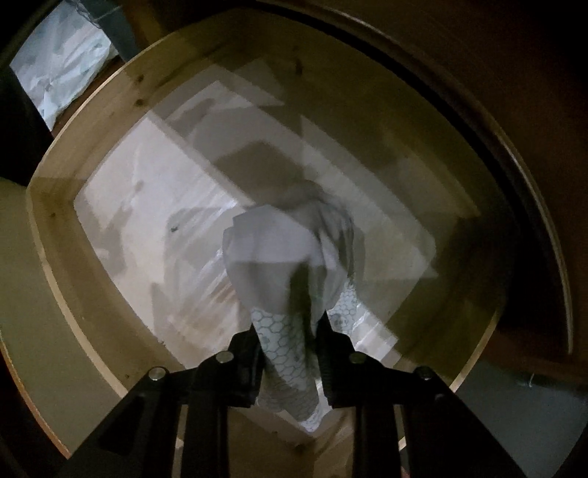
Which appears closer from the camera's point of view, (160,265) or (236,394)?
(236,394)

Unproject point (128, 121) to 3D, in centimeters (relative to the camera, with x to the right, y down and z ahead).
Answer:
(-17.5, -14.4, 16.7)

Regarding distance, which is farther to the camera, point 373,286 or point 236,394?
point 373,286

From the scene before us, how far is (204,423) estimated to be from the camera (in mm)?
50

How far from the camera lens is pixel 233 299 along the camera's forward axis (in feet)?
0.616

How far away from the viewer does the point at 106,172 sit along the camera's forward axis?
19.1 centimetres

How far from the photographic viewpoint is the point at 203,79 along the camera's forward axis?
20.4cm

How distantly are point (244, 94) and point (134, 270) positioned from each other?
0.225 meters

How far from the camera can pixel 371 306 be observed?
186 mm

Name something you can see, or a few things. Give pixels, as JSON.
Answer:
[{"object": "pale underwear", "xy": [290, 265]}, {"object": "drawer", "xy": [92, 121]}]

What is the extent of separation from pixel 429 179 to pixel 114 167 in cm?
36.3

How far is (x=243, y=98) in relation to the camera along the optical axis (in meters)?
0.209

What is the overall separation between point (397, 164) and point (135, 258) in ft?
0.932

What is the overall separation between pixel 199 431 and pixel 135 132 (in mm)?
293

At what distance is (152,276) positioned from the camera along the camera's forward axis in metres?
0.185

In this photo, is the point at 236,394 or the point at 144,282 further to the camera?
the point at 144,282

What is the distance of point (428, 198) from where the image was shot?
0.663ft

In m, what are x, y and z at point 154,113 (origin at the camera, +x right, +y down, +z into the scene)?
(-0.160, -0.166, 0.193)
